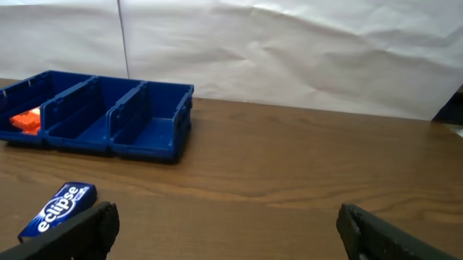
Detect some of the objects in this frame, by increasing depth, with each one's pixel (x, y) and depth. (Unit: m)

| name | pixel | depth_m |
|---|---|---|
| blue eclipse gum pack | [73, 198] | 0.273 |
| orange package | [29, 121] | 0.373 |
| blue plastic bin | [20, 97] | 0.401 |
| blue plastic bin | [77, 118] | 0.407 |
| blue plastic bin | [153, 120] | 0.488 |

